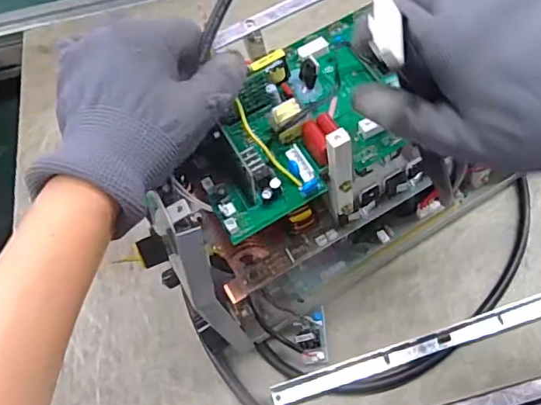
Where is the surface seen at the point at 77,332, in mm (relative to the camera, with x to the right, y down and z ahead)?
(-183, 126, 522)

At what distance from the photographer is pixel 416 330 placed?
463 millimetres

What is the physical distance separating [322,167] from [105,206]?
0.140m

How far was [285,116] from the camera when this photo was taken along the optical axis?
33.7 centimetres

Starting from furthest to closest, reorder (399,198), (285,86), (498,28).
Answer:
(399,198), (285,86), (498,28)

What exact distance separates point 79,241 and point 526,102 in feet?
0.705

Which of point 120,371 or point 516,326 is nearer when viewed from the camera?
point 516,326

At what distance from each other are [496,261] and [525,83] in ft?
0.993

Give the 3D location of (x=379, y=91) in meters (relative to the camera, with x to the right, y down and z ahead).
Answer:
(0.056, -0.057, 0.249)

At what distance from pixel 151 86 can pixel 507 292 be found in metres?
0.371

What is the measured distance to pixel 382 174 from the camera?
1.279ft

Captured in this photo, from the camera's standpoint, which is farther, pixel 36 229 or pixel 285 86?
pixel 285 86

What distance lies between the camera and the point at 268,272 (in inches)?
16.02

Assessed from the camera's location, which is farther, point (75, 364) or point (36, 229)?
point (75, 364)

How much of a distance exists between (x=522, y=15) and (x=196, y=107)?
0.169 m

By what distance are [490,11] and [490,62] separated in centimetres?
2.4

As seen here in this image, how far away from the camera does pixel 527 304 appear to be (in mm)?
432

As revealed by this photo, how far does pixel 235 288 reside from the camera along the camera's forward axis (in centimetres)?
40.9

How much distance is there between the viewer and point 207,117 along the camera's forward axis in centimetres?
28.3

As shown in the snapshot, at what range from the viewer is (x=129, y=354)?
50.1cm

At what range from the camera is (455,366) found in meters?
0.436

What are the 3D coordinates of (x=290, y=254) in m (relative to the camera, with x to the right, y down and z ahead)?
(0.018, 0.042, 0.406)

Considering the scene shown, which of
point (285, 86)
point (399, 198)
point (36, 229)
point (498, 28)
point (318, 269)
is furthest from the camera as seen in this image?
point (318, 269)
